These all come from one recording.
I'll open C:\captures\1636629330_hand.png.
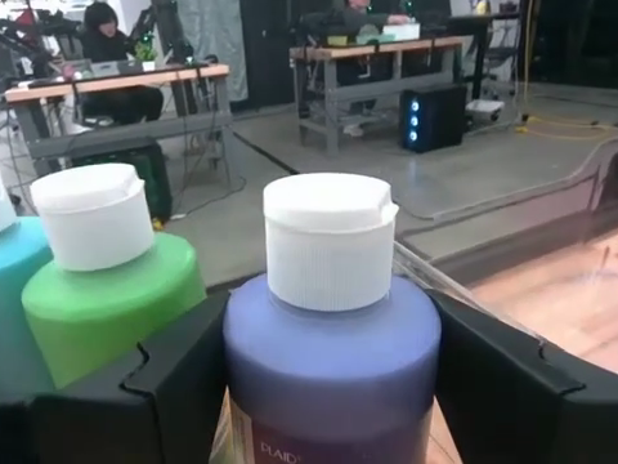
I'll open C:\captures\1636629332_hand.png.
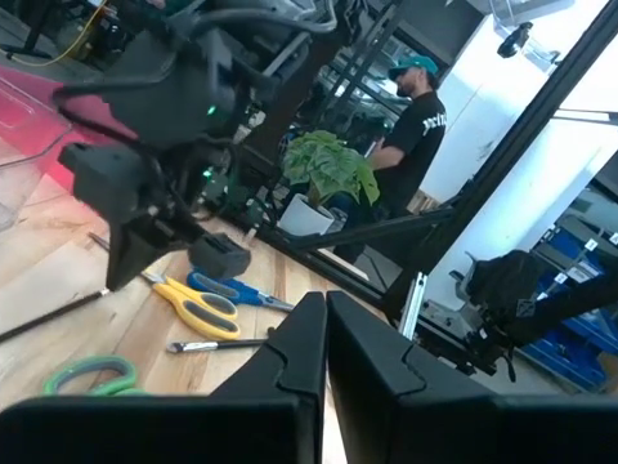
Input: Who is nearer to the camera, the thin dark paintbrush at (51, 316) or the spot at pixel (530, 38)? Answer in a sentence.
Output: From the camera's viewpoint, the closer of the thin dark paintbrush at (51, 316) and the spot at pixel (530, 38) is the thin dark paintbrush at (51, 316).
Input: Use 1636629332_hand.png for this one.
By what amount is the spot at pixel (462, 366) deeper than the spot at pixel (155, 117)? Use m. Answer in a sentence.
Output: Seen from the camera, the spot at pixel (462, 366) lies further off than the spot at pixel (155, 117) by about 0.6m.
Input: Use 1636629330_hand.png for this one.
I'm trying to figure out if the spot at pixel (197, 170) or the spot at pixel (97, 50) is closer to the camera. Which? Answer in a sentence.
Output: The spot at pixel (197, 170) and the spot at pixel (97, 50) differ in depth, and the closer of them is the spot at pixel (97, 50).
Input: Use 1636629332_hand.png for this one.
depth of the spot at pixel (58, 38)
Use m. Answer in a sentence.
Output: In camera coordinates, the spot at pixel (58, 38) has a depth of 3.7m.
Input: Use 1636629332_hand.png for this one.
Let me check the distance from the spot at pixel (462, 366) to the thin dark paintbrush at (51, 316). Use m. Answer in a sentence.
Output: In the real scene, the spot at pixel (462, 366) and the thin dark paintbrush at (51, 316) are separated by 0.8m, point to point.
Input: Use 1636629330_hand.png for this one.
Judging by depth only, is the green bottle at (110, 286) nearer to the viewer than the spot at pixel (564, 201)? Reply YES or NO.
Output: YES
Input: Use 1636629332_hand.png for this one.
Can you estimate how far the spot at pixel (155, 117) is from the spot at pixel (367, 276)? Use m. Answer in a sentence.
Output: The real-world distance between the spot at pixel (367, 276) and the spot at pixel (155, 117) is approximately 0.7m.
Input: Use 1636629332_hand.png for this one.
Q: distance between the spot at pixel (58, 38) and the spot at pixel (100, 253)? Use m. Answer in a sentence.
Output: A straight line from the spot at pixel (58, 38) to the spot at pixel (100, 253) would be 4.3m long.
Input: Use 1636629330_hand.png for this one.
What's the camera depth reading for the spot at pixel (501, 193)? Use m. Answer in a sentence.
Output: From where the picture was taken, the spot at pixel (501, 193) is about 2.6m away.
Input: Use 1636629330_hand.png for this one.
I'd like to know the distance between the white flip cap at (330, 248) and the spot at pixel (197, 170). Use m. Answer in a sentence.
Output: Measured point to point, the white flip cap at (330, 248) and the spot at pixel (197, 170) are 3.2m apart.
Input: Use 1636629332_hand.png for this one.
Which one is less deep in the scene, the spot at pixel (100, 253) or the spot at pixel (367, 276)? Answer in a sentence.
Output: Between the spot at pixel (100, 253) and the spot at pixel (367, 276), the one closer to the camera is the spot at pixel (100, 253).
